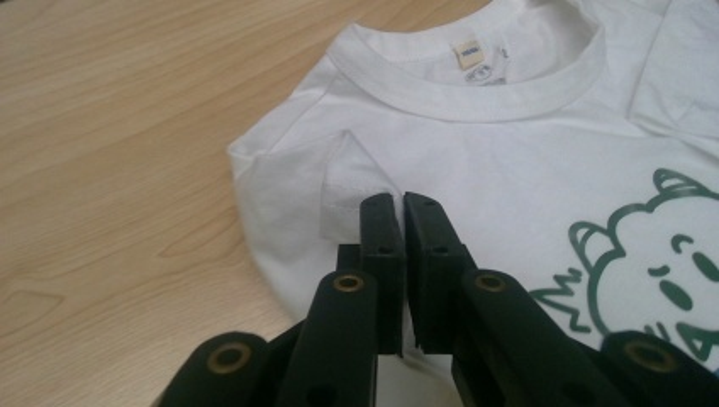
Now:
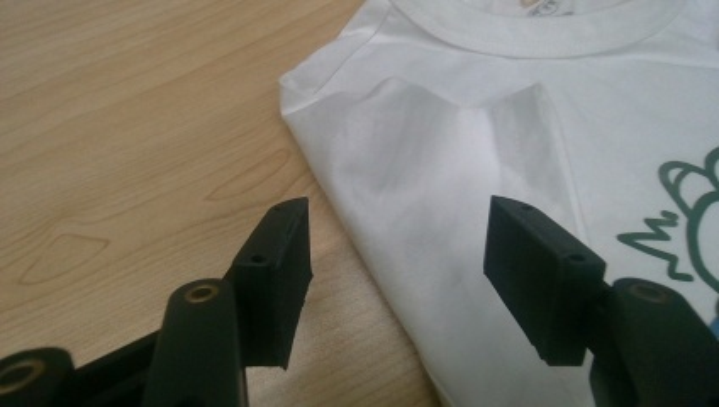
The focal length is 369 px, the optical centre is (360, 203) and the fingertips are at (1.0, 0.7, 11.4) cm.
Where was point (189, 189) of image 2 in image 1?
[144, 245]
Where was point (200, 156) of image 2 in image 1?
[156, 213]
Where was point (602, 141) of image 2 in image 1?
[522, 202]
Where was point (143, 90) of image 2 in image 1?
[103, 145]
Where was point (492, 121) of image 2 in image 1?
[426, 182]
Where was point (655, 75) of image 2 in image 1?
[572, 140]
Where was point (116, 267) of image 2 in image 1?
[69, 323]
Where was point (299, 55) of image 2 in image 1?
[254, 113]
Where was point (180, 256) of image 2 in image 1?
[132, 312]
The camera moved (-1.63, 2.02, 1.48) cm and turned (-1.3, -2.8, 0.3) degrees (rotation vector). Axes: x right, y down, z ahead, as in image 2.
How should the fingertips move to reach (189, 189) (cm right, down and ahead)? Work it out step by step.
Same point in image 1: (144, 245)
Lens distortion: small
Corrected for the turn = (144, 245) rotated by (1.3, 2.8, -0.3) degrees = (168, 237)
Disparity in y = 237 - 189 = 48 px
Pixels from centre = 237 - 203 = 34 px
Depth = (focal length × move down - pixels from centre × move ahead) / disparity = (369 × 2.02 - 34 × 1.48) / 48 = (745.38 - 50.32) / 48 = 695.06 / 48 = 14.5 cm
Right of the camera = (x - centre x) × depth / focal length = (189 - 360) × 14.5 / 369 = -6.7 cm
Down from the camera = (y - centre y) × depth / focal length = (189 - 203) × 14.5 / 369 = -0.6 cm
Offset = (right, down, depth) - fingertips = (-6.7, -0.6, 14.5) - (1.0, 0.7, 11.4) = (-7.7, -1.3, 3.1) cm
Between the fingers? no
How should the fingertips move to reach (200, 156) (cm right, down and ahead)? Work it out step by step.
Same point in image 1: (156, 213)
Lens distortion: small
Corrected for the turn = (156, 213) rotated by (1.3, 2.8, -0.3) degrees = (179, 205)
Disparity in y = 205 - 156 = 49 px
Pixels from centre = 205 - 203 = 2 px
Depth = (focal length × move down - pixels from centre × move ahead) / disparity = (369 × 2.02 - 2 × 1.48) / 49 = (745.38 - 2.96) / 49 = 742.42 / 49 = 15.2 cm
Right of the camera = (x - centre x) × depth / focal length = (200 - 360) × 15.2 / 369 = -6.6 cm
Down from the camera = (y - centre y) × depth / focal length = (156 - 203) × 15.2 / 369 = -1.9 cm
Offset = (right, down, depth) - fingertips = (-6.6, -1.9, 15.2) - (1.0, 0.7, 11.4) = (-7.6, -2.6, 3.8) cm
Between the fingers? no
